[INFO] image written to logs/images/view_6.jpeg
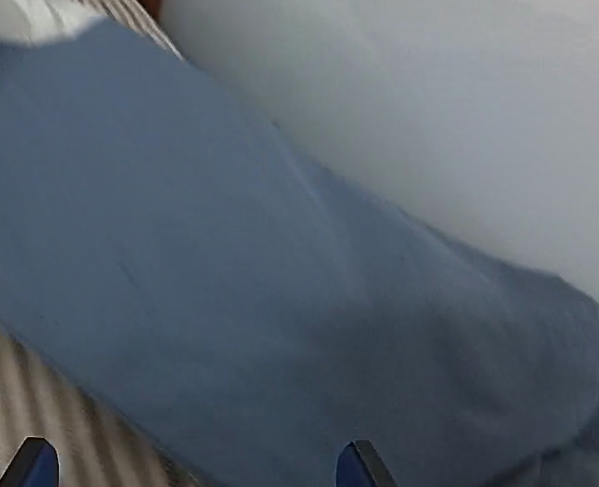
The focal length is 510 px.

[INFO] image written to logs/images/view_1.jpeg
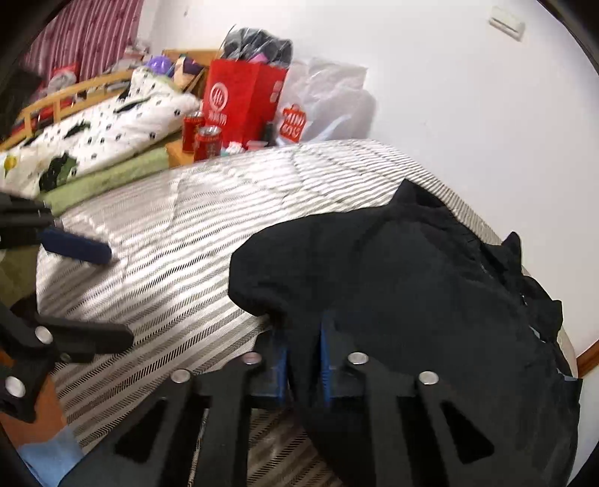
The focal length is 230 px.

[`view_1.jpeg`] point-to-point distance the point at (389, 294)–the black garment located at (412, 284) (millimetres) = 28
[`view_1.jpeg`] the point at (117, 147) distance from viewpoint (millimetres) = 606
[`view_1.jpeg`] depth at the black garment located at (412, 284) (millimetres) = 177
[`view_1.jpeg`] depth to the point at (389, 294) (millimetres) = 167
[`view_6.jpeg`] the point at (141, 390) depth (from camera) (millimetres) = 134
